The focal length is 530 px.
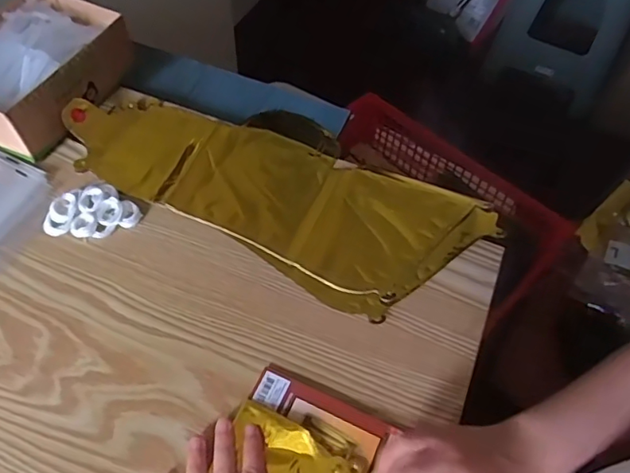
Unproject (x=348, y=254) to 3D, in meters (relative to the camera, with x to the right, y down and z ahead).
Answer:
(0.032, 0.017, 0.510)

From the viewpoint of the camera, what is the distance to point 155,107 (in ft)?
2.017

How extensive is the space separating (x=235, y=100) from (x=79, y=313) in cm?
33.9

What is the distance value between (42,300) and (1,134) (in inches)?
7.33

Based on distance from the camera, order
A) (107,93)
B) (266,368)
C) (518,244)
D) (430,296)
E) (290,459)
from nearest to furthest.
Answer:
1. (290,459)
2. (266,368)
3. (430,296)
4. (107,93)
5. (518,244)

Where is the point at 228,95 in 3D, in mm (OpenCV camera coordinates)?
(-111, -182, 684)

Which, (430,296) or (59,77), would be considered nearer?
(430,296)

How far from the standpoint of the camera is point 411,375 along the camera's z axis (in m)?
0.451

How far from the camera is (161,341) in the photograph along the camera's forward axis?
45.8cm

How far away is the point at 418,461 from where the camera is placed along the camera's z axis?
0.357 meters

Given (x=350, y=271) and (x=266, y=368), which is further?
(x=350, y=271)

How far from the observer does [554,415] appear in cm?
39.8

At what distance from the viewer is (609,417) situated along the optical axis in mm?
394

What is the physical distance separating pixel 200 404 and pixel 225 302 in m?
0.093

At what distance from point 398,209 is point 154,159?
0.265 m

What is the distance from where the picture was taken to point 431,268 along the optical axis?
50.9 cm

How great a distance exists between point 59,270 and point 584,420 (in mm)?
461

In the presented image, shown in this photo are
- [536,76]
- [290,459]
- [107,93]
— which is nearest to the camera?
[290,459]

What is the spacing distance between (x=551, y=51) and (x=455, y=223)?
1.601 meters

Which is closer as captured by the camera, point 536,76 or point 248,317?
point 248,317

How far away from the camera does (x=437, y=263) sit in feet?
1.682

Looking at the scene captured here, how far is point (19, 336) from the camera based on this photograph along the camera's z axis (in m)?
0.458

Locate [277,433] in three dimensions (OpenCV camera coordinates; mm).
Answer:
(-29, 153, 413)
